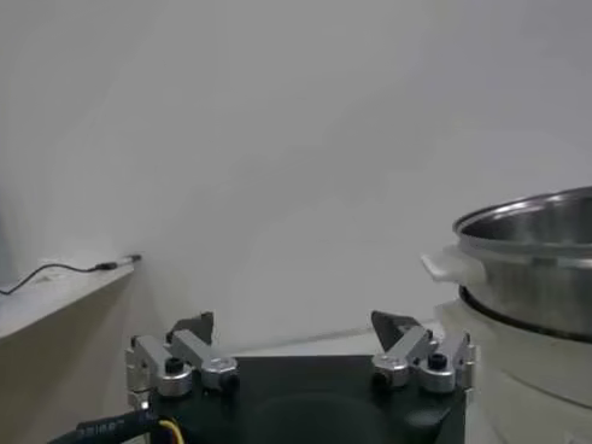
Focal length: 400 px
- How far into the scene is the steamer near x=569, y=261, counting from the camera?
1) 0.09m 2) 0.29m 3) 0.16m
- 2) 0.29m
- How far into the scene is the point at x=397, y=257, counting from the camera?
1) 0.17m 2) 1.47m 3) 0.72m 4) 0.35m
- 3) 0.72m
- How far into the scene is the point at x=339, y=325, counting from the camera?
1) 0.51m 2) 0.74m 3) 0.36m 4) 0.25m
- 2) 0.74m
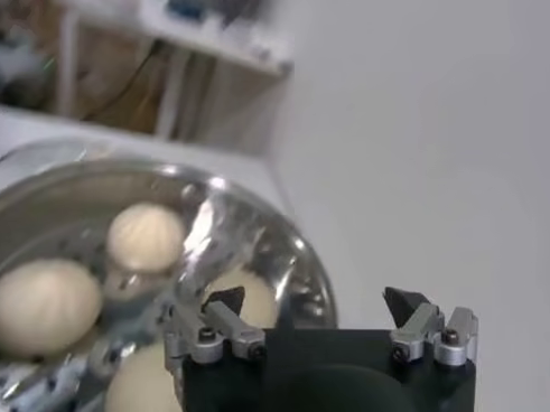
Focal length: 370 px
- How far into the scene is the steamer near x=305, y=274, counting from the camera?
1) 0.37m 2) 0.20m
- 1) 0.37m
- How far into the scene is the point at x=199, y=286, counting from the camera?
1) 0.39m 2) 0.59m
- 1) 0.39m
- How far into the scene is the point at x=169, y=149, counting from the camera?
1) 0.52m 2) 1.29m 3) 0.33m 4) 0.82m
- 4) 0.82m
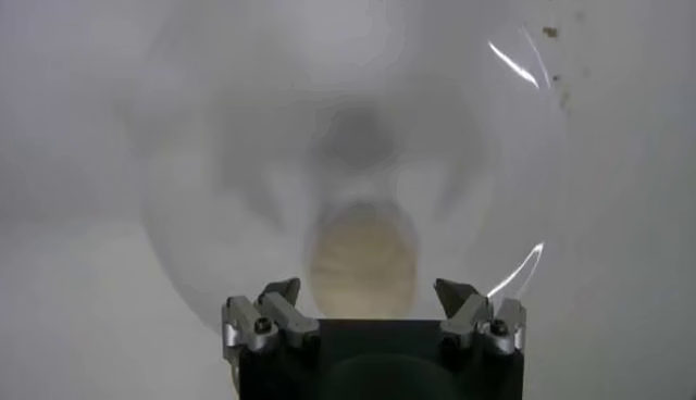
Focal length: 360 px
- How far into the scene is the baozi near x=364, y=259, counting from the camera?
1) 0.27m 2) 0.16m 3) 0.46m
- 1) 0.27m
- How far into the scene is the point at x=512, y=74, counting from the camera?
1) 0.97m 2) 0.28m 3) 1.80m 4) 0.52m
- 2) 0.28m
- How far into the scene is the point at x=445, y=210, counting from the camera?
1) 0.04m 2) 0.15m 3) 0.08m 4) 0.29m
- 4) 0.29m
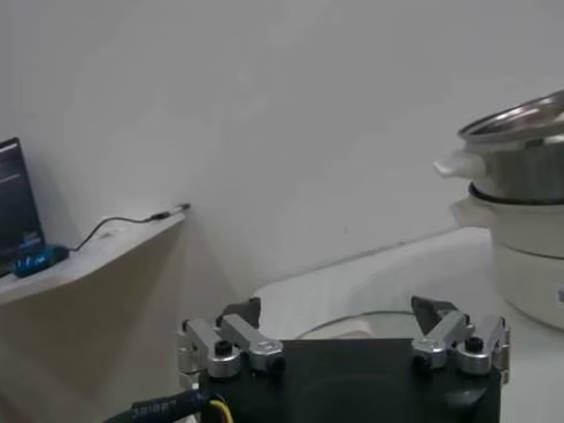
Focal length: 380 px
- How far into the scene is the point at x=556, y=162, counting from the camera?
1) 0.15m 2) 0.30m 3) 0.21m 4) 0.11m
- 2) 0.30m
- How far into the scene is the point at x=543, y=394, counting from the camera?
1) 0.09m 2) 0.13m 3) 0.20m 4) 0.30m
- 4) 0.30m
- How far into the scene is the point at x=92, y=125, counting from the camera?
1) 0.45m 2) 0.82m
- 2) 0.82m
